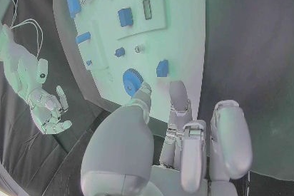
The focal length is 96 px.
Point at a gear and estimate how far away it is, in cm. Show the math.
Pixel: (132, 80)
Edge pixels: (125, 88), (139, 72)
Apparent span = sqrt((139 - 125)^2 + (88 - 72)^2) = 21 px
Actual span ≈ 4.6 cm
Distance = focal length * actual span / apparent span = 96 * 4.6 / 21 = 21.0 cm
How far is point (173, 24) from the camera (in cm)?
10.9
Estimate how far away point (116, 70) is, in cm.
23.2
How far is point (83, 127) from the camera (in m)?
1.066
